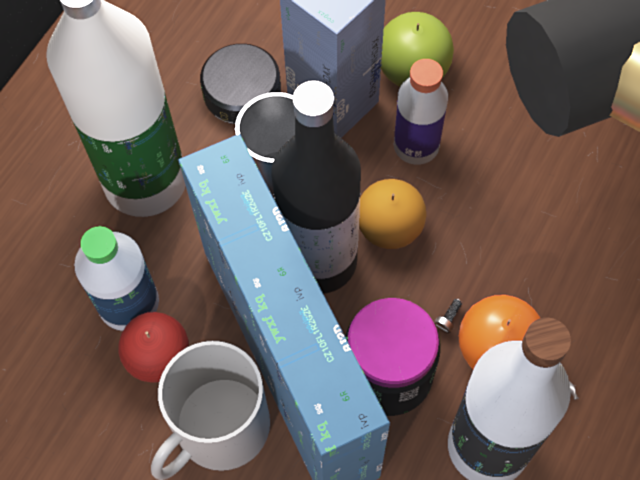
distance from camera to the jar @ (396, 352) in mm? 905 mm
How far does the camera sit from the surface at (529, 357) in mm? 704 mm
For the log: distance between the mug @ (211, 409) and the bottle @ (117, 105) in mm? 300 mm
